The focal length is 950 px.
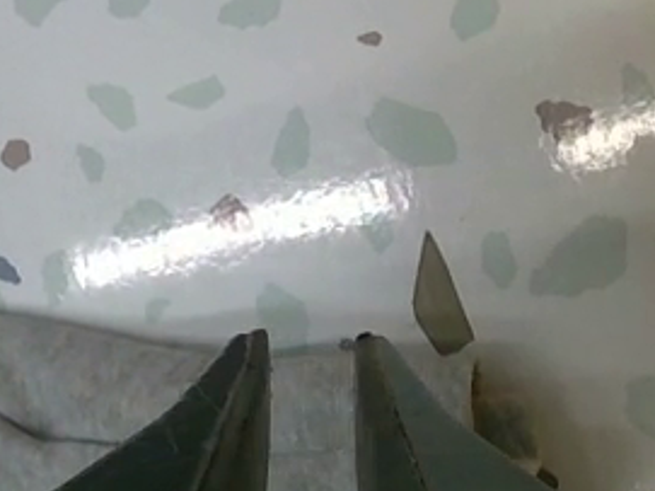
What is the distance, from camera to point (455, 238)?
0.654 feet

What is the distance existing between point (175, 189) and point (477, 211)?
7.4cm

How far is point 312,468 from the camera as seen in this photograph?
0.217 m

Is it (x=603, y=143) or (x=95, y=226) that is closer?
(x=603, y=143)

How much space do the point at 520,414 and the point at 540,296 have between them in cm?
2.6

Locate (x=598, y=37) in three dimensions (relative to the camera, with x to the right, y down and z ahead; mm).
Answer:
(52, -40, 182)

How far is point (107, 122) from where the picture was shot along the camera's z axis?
23.2cm

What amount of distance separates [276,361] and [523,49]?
88 millimetres

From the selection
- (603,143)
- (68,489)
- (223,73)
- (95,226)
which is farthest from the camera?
(95,226)

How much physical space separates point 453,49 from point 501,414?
0.076 metres

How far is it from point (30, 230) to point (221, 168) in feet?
0.200

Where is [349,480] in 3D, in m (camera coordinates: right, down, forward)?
(0.005, 0.053, 0.214)

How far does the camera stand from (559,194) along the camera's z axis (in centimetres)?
18.9

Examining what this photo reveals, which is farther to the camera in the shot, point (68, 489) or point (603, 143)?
point (603, 143)

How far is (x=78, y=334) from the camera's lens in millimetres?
242

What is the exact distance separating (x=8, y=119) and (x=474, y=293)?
13.0cm

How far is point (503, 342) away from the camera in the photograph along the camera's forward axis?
0.650 feet

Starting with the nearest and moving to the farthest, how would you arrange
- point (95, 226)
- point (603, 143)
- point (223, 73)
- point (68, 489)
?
point (68, 489) < point (603, 143) < point (223, 73) < point (95, 226)

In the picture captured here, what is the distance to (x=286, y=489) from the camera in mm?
221

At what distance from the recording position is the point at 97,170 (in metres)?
0.235

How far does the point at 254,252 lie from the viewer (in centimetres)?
22.0

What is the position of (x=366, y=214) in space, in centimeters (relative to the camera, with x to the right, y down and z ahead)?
(0.8, -0.7, 20.7)
